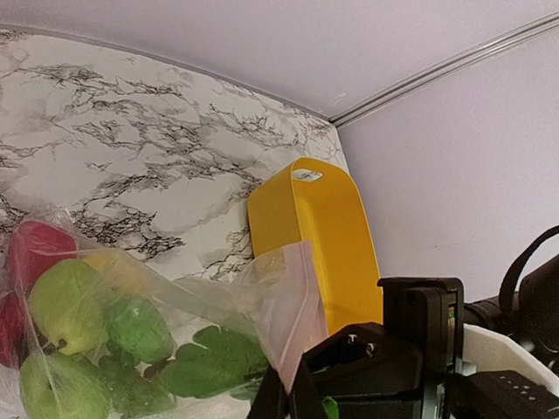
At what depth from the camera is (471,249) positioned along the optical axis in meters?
0.647

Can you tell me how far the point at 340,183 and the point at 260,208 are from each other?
18.3 centimetres

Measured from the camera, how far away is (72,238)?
0.273 metres

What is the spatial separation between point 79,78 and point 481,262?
2.960 ft

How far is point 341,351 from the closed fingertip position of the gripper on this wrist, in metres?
0.071

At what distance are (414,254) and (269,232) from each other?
49.9 cm

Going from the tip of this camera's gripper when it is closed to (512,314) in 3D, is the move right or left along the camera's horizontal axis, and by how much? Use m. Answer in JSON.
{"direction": "right", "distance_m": 0.143}

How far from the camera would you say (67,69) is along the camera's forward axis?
0.302 meters

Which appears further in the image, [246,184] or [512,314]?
[246,184]

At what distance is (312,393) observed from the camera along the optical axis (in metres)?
0.069

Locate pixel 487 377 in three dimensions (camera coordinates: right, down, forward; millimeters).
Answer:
(75, 60, 80)

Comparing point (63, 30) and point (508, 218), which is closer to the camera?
point (63, 30)

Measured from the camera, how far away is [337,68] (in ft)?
2.053

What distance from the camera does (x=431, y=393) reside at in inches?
4.25

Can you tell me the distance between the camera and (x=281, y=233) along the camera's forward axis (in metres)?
0.414

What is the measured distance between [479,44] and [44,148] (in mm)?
938

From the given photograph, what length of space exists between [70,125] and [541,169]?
924mm

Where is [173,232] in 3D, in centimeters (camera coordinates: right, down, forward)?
(-15.0, 2.3, 37.7)

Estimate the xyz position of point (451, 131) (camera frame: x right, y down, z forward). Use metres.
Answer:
(0.442, -0.224, 0.679)

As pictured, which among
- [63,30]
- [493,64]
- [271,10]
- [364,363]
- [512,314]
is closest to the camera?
[364,363]

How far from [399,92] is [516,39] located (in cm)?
38.4

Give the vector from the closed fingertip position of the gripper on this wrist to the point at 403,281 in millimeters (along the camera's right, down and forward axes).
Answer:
(65, -16, 60)

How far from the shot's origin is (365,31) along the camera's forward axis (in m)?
0.513

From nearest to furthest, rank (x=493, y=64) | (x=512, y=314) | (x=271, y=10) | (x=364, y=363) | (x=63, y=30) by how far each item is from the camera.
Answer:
(x=364, y=363), (x=512, y=314), (x=63, y=30), (x=271, y=10), (x=493, y=64)

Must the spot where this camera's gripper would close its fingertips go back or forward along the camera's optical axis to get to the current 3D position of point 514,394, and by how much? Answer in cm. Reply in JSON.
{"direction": "back", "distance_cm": 3.0}

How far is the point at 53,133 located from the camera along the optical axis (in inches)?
10.92
